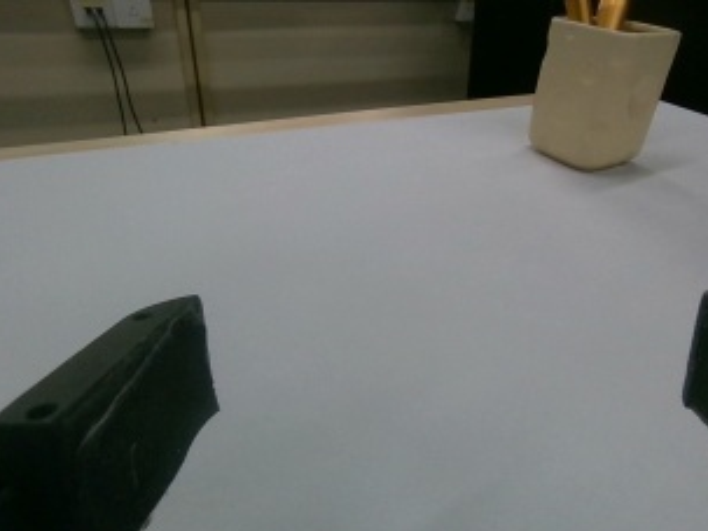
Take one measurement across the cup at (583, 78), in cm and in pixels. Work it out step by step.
Physical span ≈ 10.0 cm
Edges: (543, 65), (658, 103)
Span in the image = √((658 - 543)² + (103 - 65)²) = 121 px
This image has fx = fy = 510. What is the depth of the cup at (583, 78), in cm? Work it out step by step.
Depth = focal length × physical span / span in the image = 510 × 10.0 / 121 = 42.1 cm
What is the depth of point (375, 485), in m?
0.175
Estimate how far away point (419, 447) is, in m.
0.189
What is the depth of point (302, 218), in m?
0.326
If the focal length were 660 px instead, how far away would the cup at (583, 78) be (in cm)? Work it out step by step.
Depth = focal length × physical span / span in the image = 660 × 10.0 / 121 = 54.5 cm
